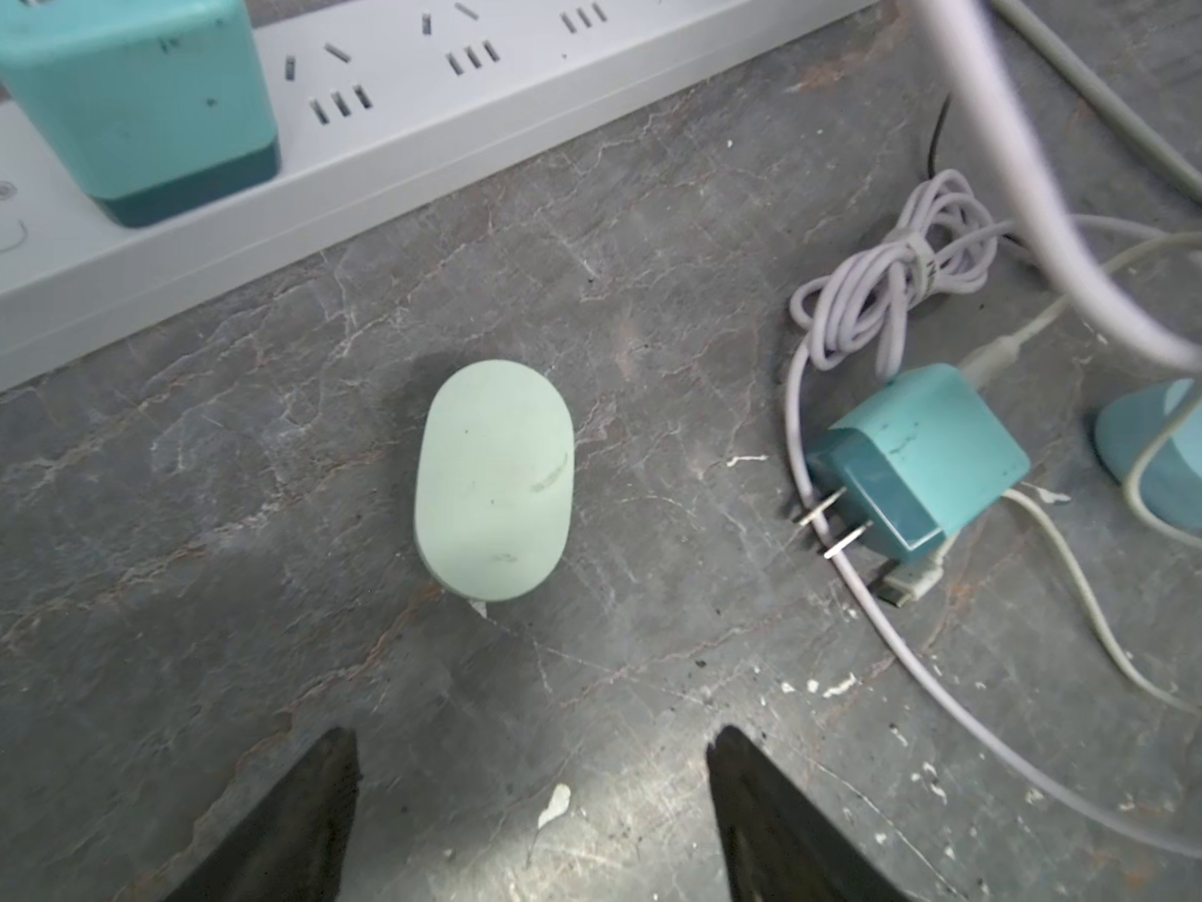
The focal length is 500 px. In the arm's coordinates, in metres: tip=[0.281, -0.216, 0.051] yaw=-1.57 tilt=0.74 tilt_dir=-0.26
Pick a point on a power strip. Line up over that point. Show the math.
Power strip: at (592, 69)
Where the gripper would land: (491, 694)
Offset right in the picture ≈ 0.026 m
Offset up in the picture ≈ 0.177 m
Picture right, in the arm's axes = (cos(yaw), sin(yaw)) = (cos(-1.57), sin(-1.57)) = (0.001, -1.000)
Picture up, in the arm's axes = (-sin(yaw), cos(yaw)) = (1.000, 0.001)
Move = offset right * picture right + offset up * picture up = 0.026 * (0.001, -1.000) + 0.177 * (1.000, 0.001) = (0.177, -0.026) m
New position = tip + move = (0.281, -0.216) + (0.177, -0.026) = (0.458, -0.242) m
Length of the move = sqrt(0.177^2 + (-0.026)^2) = 0.179 m
Lined up already (within 0.02 m)? 0.179 >= 0.02, so no
